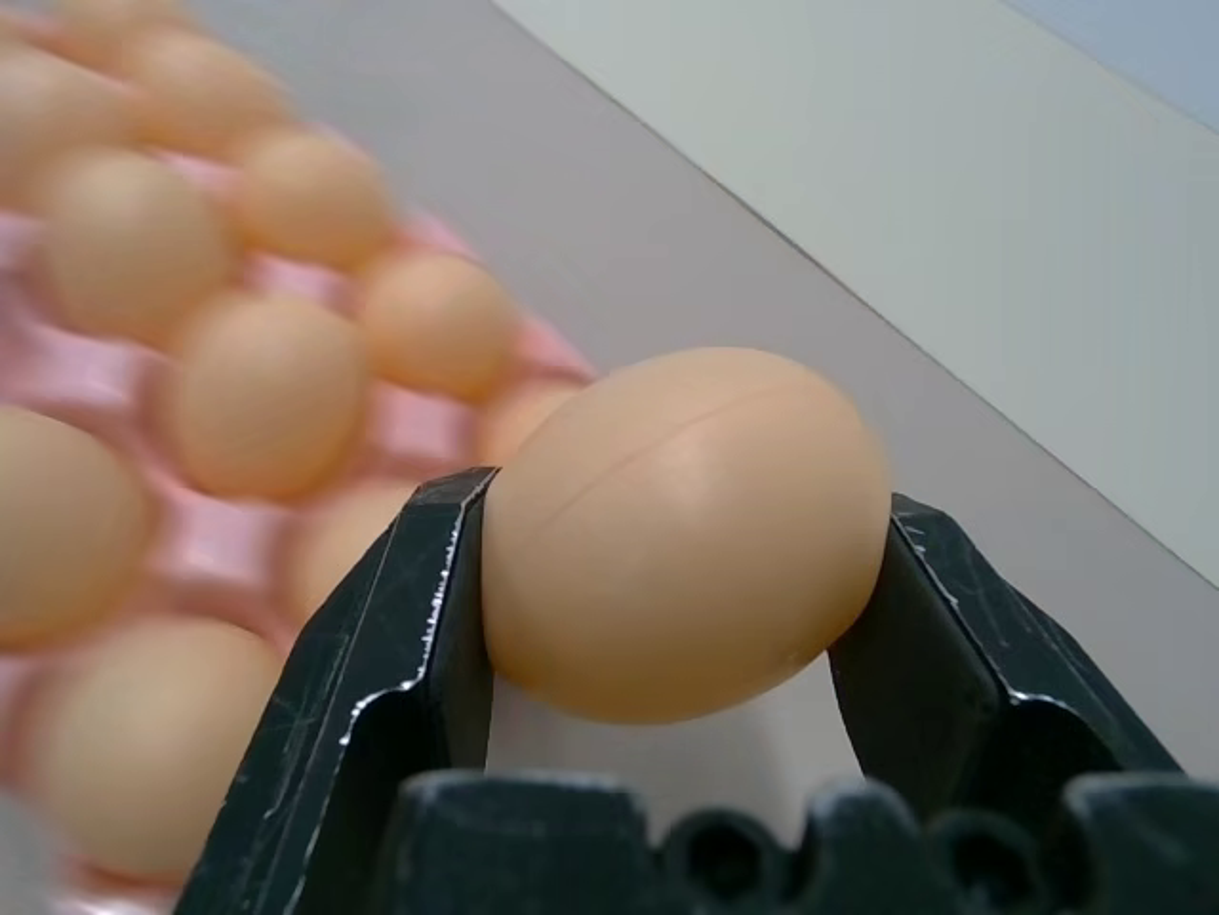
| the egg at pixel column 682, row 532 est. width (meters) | 0.041 |
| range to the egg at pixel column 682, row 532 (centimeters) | 6.9 |
